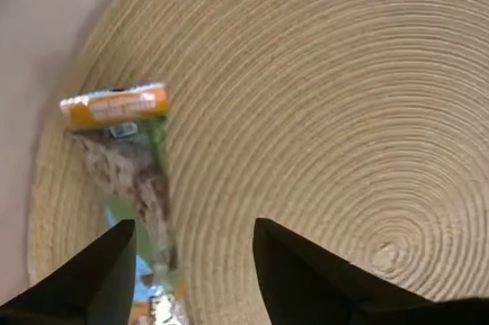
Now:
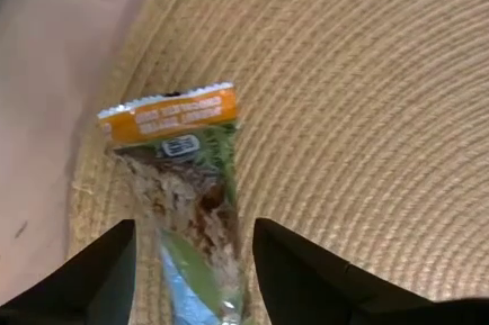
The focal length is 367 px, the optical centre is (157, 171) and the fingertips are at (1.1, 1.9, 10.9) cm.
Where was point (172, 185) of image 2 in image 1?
[116, 160]
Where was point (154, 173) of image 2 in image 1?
[102, 150]
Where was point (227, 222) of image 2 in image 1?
[158, 190]
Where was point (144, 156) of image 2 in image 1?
[95, 137]
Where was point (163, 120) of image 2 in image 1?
[111, 110]
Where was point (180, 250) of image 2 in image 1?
[121, 210]
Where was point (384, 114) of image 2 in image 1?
[281, 114]
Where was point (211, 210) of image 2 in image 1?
[146, 180]
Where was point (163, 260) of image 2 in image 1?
[108, 220]
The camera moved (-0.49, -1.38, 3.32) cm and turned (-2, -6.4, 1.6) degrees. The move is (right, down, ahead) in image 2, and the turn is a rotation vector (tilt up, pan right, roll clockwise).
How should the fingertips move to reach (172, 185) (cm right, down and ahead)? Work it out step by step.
Same point in image 1: (116, 160)
Lens distortion: small
Corrected for the turn = (116, 160) rotated by (2, 6.4, -1.6) degrees = (157, 148)
Shift in y = 148 − 185 = -37 px
Pixels from centre = 148 − 171 = -23 px
Depth = (focal length × move down − pixels from centre × move ahead) ÷ shift = (367 × (-1.38) − (-23) × 3.32) ÷ (-37) = (-506.46 − (-76.36)) ÷ (-37) = -430.1 ÷ (-37) = 11.6 cm
Right of the camera = (x − centre x) × depth ÷ focal length = (172 − 157) × 11.6 ÷ 367 = 0.5 cm
Down from the camera = (y − centre y) × depth ÷ focal length = (185 − 171) × 11.6 ÷ 367 = 0.4 cm
Offset = (right, down, depth) − fingertips = (0.5, 0.4, 11.6) − (1.1, 1.9, 10.9) = (-0.6, -1.5, 0.7) cm
Would the fingertips close on that exact spot? maybe
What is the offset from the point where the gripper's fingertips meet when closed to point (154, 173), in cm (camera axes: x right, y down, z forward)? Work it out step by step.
Same point in image 1: (102, 150)
Lens distortion: small
Corrected for the turn = (102, 150) rotated by (2, 6.4, -1.6) degrees = (143, 138)
Shift in y = 138 − 173 = -35 px
Pixels from centre = 138 − 171 = -33 px
Depth = (focal length × move down − pixels from centre × move ahead) ÷ shift = (367 × (-1.38) − (-33) × 3.32) ÷ (-35) = (-506.46 − (-109.56)) ÷ (-35) = -396.9 ÷ (-35) = 11.3 cm
Right of the camera = (x − centre x) × depth ÷ focal length = (154 − 157) × 11.3 ÷ 367 = -0.1 cm
Down from the camera = (y − centre y) × depth ÷ focal length = (173 − 171) × 11.3 ÷ 367 = 0.1 cm
Offset = (right, down, depth) − fingertips = (-0.1, 0.1, 11.3) − (1.1, 1.9, 10.9) = (-1.2, -1.8, 0.4) cm
Would the fingertips close on that exact spot? maybe
